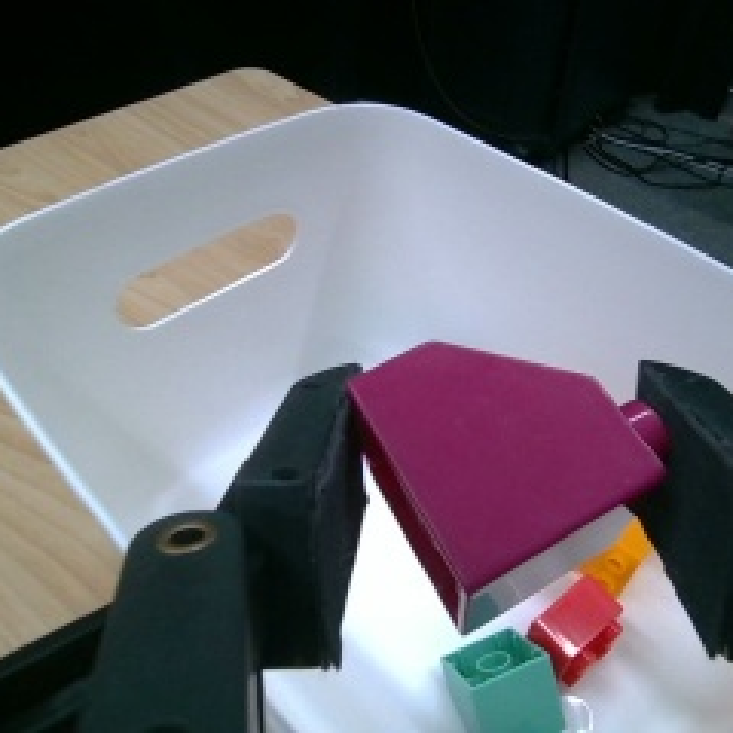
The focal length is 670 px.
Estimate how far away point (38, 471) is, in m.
0.31
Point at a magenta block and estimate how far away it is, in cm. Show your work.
Position in the image: (502, 459)
Endpoints: (446, 342), (576, 570)
Size in the image = sqrt((576 - 446)**2 + (570 - 342)**2) = 262 px
True size ~ 3.6 cm
Distance = focal length * true size / size in the image = 670 * 3.6 / 262 = 9.2 cm
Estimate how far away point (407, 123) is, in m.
0.27
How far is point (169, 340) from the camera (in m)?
0.27
